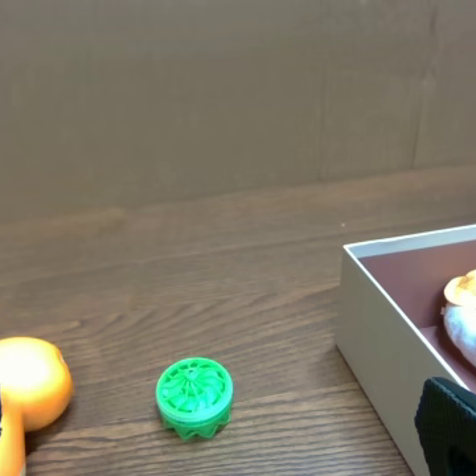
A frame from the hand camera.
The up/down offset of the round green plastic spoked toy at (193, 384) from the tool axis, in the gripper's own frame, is 14.1 cm down.
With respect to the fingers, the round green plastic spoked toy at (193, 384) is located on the left.
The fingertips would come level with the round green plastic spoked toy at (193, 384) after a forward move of 14.5 cm.
